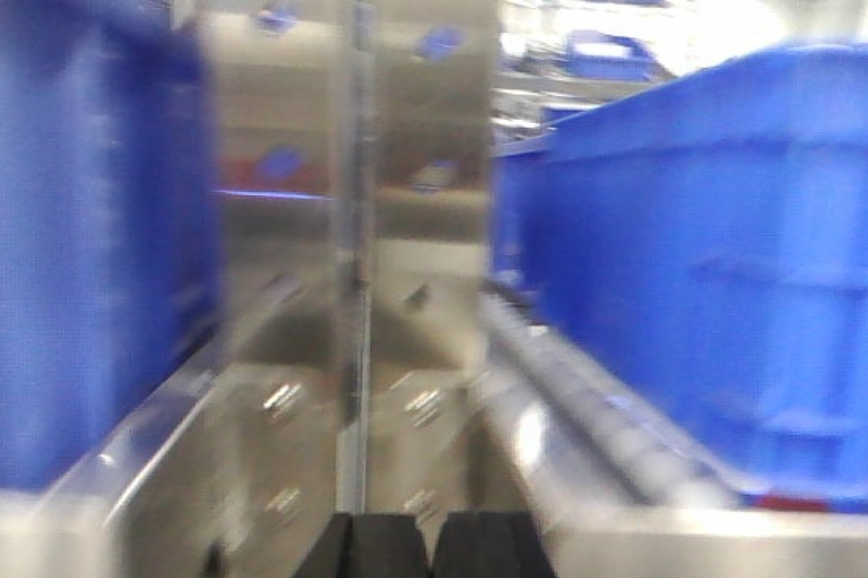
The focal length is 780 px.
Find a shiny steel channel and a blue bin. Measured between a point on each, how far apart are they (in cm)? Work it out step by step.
Shiny steel channel: at (356, 392), depth ~ 32.9 cm
Blue bin: at (736, 270), depth ~ 30.0 cm
Difference in the image plane ~ 15.6 cm
Depth difference = 32.9 - 30.0 = 2.9 cm
Straight-line distance = sqrt(difference in the image plane**2 + depth difference**2) = sqrt(15.6**2 + 2.9**2) = 15.9 cm
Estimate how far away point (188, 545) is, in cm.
29.3
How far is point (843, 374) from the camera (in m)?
0.282
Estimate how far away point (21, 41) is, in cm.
22.1
